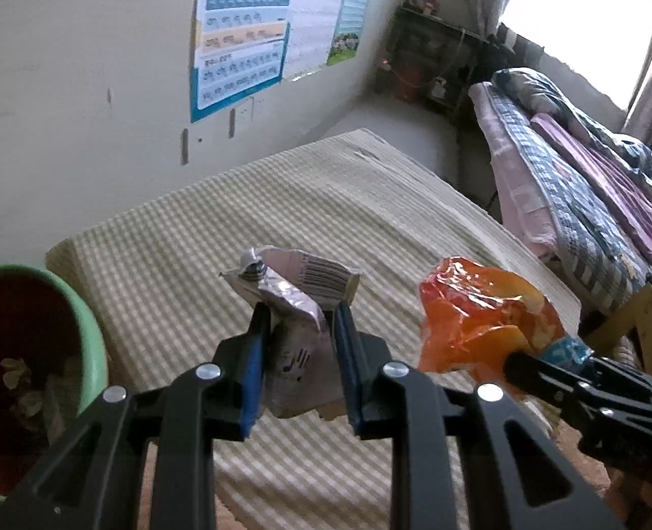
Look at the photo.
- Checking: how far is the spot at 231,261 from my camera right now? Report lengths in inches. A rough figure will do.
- 12 inches.
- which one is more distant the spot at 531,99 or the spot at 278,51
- The spot at 531,99.
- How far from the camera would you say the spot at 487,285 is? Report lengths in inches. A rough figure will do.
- 6 inches.
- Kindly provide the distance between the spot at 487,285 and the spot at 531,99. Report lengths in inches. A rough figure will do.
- 60 inches.
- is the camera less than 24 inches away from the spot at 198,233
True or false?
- True.
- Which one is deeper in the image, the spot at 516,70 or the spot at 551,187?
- The spot at 516,70.
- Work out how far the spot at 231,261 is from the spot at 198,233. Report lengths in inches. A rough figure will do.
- 2 inches.
